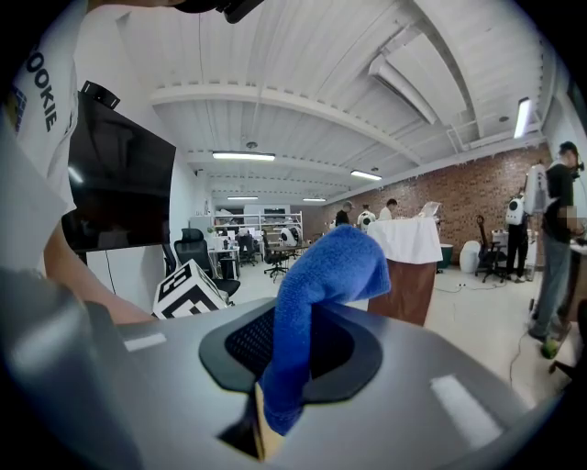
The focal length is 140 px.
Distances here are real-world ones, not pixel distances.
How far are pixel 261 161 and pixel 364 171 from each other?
3046mm

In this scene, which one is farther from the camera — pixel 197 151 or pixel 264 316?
pixel 197 151

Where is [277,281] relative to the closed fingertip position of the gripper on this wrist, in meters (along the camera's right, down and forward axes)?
(-0.353, 0.994, 2.694)

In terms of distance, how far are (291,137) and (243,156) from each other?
98.4 centimetres

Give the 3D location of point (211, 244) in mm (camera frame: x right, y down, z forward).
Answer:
(-1563, 247, 2371)

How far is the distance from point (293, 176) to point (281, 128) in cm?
208.0

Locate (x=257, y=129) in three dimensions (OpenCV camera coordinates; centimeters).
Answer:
(-66.5, -181.1, 210.3)

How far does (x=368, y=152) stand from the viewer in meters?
2.829

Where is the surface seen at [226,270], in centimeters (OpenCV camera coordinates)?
(-98.7, 56.0, 184.1)

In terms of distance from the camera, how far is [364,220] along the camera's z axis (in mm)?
3117

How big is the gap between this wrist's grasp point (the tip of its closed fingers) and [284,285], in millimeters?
31

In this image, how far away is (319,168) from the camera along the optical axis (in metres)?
3.439

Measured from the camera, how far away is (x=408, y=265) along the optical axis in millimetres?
633

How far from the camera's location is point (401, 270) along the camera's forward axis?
2.175ft

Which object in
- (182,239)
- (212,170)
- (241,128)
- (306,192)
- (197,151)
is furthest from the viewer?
(306,192)

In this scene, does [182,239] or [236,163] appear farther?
[236,163]

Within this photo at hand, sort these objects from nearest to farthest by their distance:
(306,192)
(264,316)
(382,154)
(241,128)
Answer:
1. (264,316)
2. (241,128)
3. (382,154)
4. (306,192)

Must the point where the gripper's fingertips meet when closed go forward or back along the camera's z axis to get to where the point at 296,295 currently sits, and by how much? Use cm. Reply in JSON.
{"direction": "back", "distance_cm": 3.0}

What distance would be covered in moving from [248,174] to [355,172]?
2987mm

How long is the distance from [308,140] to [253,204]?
112.02 inches

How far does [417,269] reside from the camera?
599 millimetres

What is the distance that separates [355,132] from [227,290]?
3.254 meters

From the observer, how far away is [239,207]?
15.434 feet

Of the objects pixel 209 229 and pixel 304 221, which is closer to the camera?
pixel 209 229

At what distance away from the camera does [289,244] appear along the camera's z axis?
2697mm

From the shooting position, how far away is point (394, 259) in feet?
2.189

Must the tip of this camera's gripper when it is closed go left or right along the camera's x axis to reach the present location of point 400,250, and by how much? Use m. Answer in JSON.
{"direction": "right", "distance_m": 0.580}
